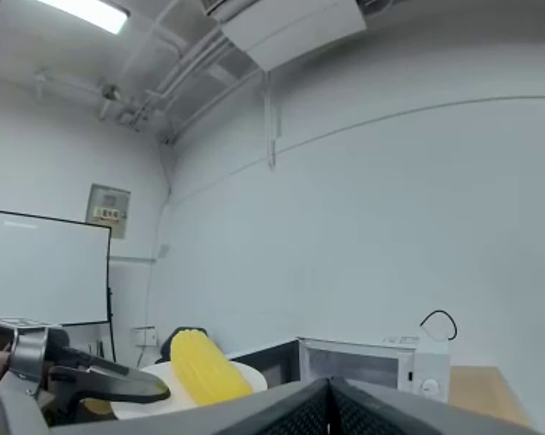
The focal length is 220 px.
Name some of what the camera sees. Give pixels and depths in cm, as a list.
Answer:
- microwave (369, 364): 54.9 cm
- corn (203, 367): 18.2 cm

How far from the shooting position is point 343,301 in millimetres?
1001

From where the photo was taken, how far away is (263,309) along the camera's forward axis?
1.33 meters

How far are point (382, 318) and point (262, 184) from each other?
1.19 m

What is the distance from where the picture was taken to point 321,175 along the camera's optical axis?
1.30 m

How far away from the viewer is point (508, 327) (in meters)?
0.47

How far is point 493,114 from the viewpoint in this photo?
73.0 centimetres

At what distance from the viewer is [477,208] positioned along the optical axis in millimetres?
698

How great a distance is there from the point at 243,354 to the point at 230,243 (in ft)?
4.20

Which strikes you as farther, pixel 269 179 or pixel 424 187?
pixel 269 179

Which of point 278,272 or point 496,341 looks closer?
point 496,341

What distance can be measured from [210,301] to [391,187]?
1553 millimetres

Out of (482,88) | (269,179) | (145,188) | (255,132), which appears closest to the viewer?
(482,88)

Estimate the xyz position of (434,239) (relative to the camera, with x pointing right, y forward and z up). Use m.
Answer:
(0.712, 0.794, -0.069)

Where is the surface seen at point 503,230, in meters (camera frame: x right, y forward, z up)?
(0.956, 0.598, 0.002)

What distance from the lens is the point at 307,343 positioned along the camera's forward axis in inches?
20.79

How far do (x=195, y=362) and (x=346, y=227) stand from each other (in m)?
1.03

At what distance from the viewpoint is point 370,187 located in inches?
42.23
